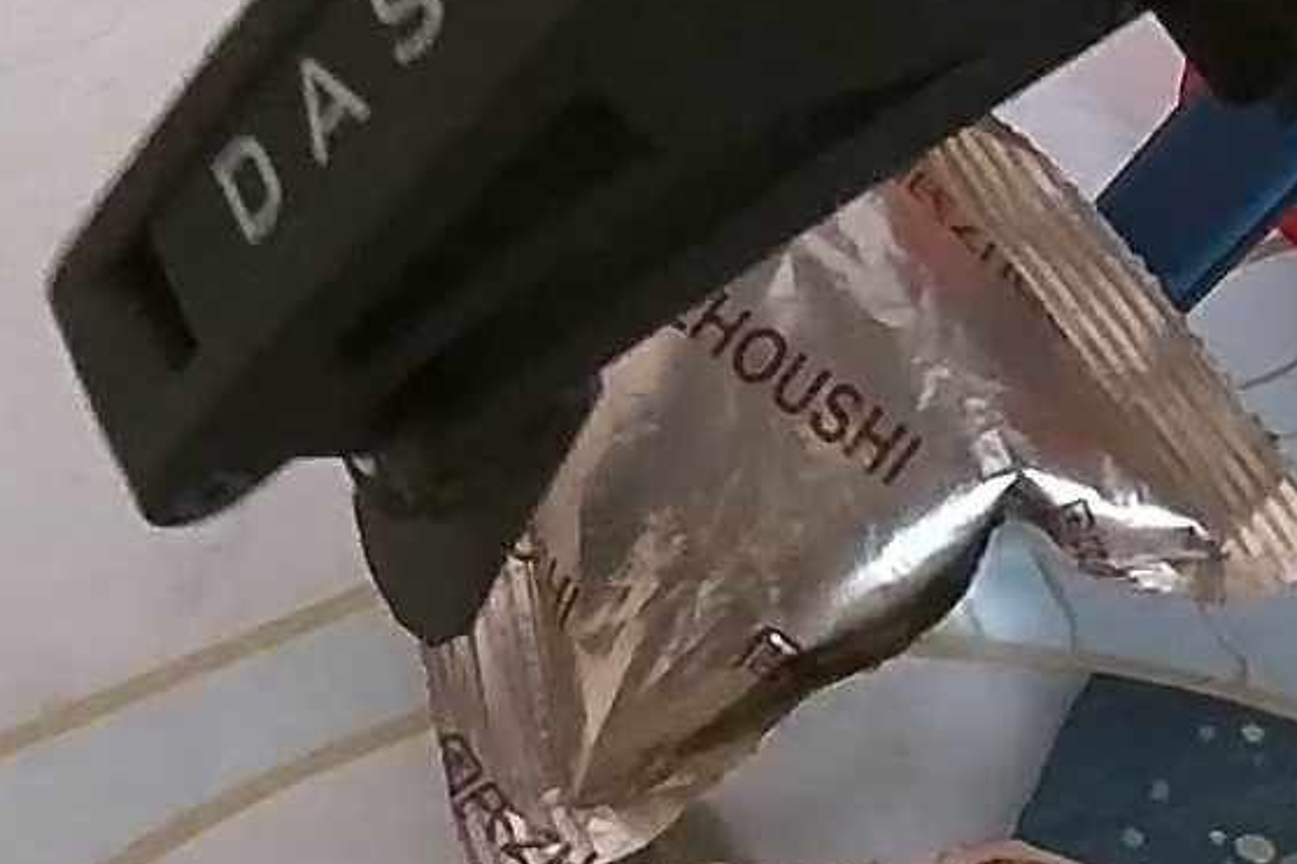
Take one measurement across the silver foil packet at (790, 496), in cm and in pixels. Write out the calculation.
True size ≈ 9.1 cm
Edge pixels: (471, 629), (1189, 330)
Apparent size = √((1189 − 471)² + (629 − 330)²) = 778 px
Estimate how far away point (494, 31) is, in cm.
8.3
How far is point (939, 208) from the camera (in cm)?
20.0
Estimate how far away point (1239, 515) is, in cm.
19.8
